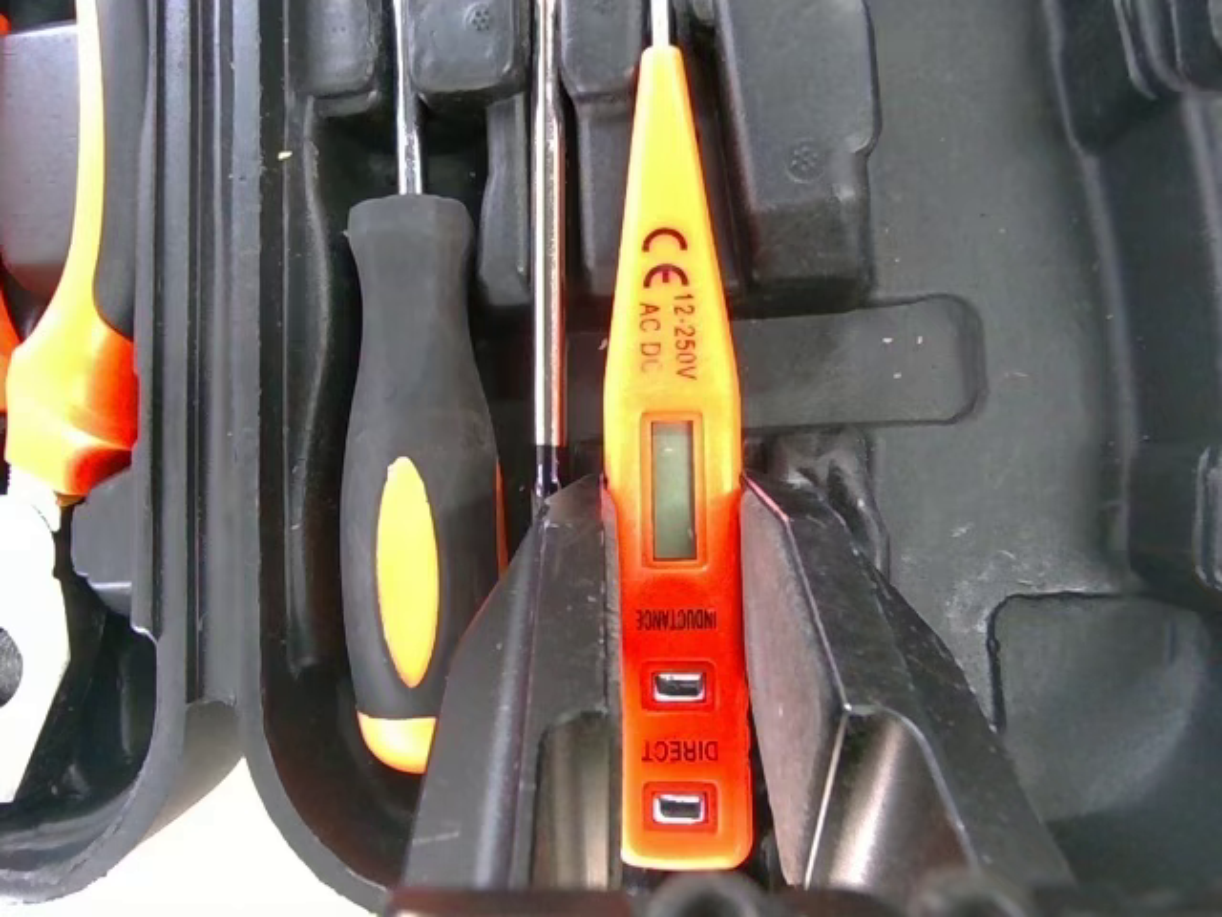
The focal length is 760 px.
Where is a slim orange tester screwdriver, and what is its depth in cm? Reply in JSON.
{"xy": [661, 384], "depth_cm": 9.2}
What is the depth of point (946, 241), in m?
0.113
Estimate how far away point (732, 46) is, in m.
0.101
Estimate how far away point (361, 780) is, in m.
0.108
